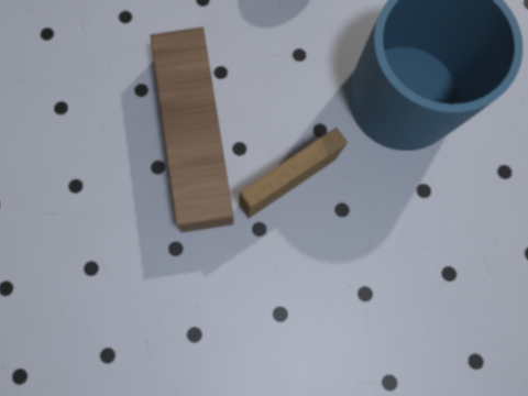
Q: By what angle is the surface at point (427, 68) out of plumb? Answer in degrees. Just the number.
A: 90
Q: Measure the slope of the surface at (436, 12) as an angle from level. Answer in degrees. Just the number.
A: 89
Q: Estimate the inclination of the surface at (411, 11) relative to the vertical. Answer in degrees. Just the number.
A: 1
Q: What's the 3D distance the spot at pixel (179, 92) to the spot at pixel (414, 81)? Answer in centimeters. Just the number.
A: 14.7
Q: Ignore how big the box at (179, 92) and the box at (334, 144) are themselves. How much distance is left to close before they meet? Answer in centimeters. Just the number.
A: 0.5
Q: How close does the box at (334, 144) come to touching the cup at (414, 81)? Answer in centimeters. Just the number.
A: 2.3
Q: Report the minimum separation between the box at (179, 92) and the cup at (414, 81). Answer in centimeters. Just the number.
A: 8.2
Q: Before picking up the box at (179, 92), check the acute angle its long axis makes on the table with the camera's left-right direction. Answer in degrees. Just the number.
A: 81
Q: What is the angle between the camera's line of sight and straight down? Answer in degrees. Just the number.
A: 11
